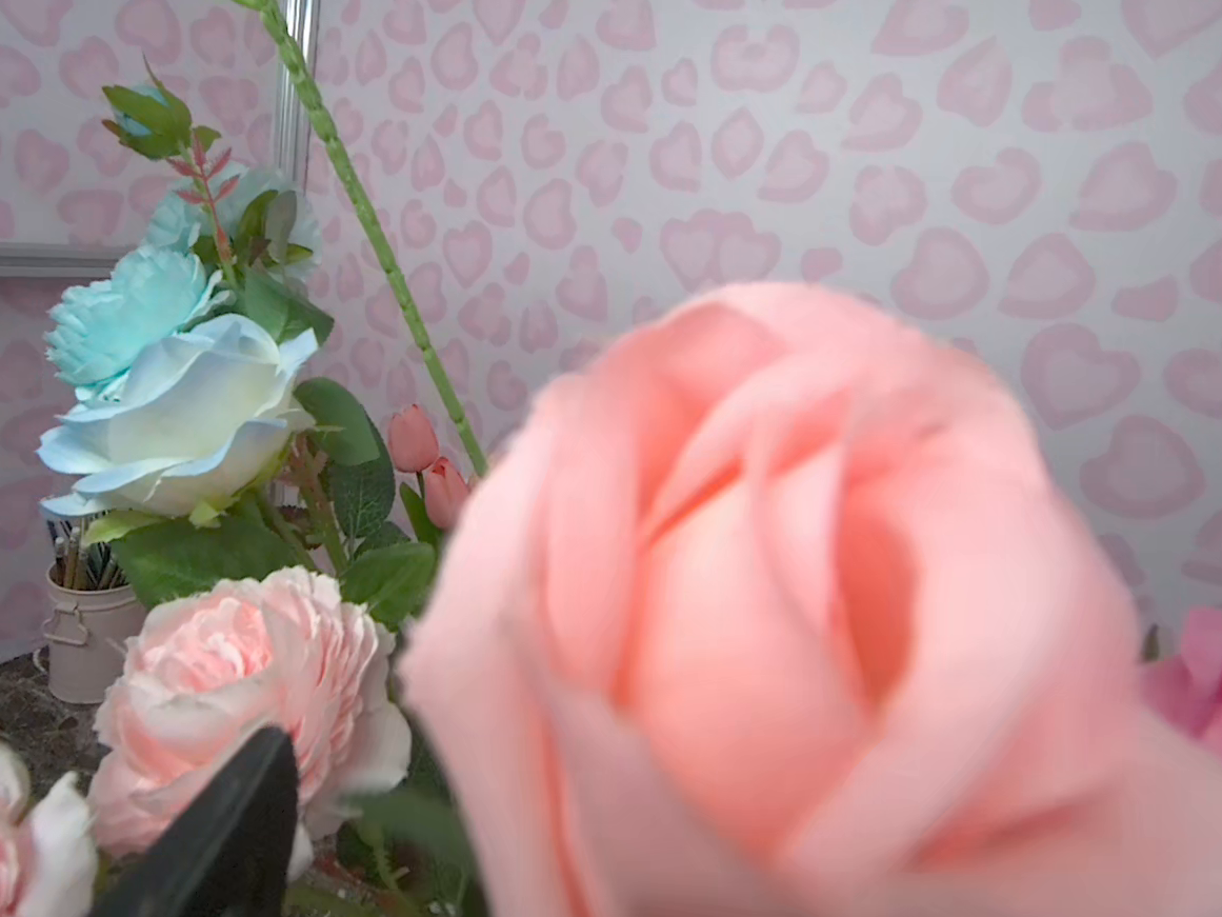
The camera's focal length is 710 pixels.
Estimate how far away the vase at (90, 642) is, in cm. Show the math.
Physical size ≈ 11.3 cm
Endpoints: (83, 705), (97, 591)
Size in the image = √((97 - 83)² + (705 - 591)²) = 115 px
Depth = focal length · physical size / size in the image = 710 · 11.3 / 115 = 69.8 cm
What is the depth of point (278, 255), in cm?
32.9
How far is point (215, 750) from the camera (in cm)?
16.2
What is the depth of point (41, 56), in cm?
71.7
